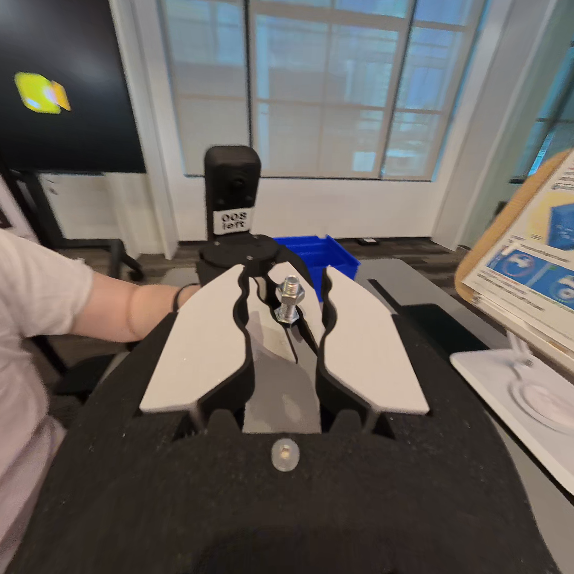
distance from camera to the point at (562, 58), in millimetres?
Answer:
approximately 2307 mm
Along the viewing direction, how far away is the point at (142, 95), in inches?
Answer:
approximately 78.8 in
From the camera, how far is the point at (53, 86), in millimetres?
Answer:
approximately 1122 mm
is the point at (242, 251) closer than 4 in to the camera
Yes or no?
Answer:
no
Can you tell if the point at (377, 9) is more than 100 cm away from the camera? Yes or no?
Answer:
yes
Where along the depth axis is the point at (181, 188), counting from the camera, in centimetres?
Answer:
approximately 258.1 cm
